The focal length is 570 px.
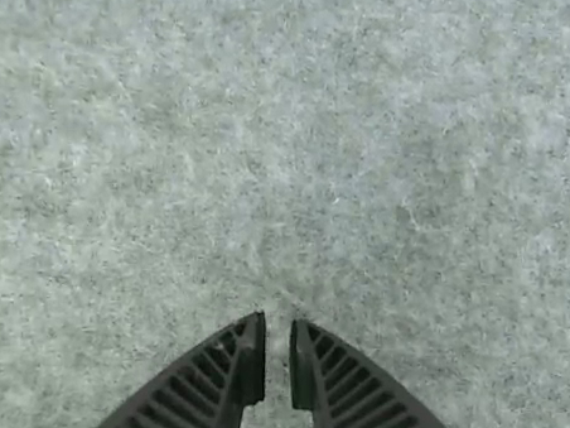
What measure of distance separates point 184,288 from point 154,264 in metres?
0.013

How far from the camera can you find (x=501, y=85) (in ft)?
0.768

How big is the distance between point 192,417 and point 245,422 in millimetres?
85

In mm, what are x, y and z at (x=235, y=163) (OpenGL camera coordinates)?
(-18, 18, -210)

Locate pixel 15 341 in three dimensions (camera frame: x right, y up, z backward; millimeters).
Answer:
(-83, -40, -181)

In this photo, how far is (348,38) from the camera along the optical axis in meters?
0.233

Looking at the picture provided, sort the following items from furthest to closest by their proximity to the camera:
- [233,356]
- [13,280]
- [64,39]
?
[64,39], [13,280], [233,356]

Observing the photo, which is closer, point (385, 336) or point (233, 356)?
point (233, 356)

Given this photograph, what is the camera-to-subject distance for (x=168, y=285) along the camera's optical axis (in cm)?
19.2

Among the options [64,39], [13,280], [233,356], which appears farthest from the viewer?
[64,39]

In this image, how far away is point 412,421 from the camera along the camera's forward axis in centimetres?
9.6

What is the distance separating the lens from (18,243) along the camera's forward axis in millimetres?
192

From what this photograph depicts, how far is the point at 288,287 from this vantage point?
19.6cm

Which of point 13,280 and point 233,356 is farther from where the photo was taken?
point 13,280

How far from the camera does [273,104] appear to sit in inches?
8.63

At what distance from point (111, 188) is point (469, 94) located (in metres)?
0.144

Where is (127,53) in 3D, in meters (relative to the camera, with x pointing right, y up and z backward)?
(-0.058, 0.059, -0.220)

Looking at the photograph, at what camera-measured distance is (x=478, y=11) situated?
9.68 inches

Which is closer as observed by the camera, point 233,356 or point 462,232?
point 233,356

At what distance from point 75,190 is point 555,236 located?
0.578 feet

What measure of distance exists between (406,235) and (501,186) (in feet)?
0.148

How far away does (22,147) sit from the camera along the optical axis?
0.203 m

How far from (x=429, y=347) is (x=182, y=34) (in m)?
0.149
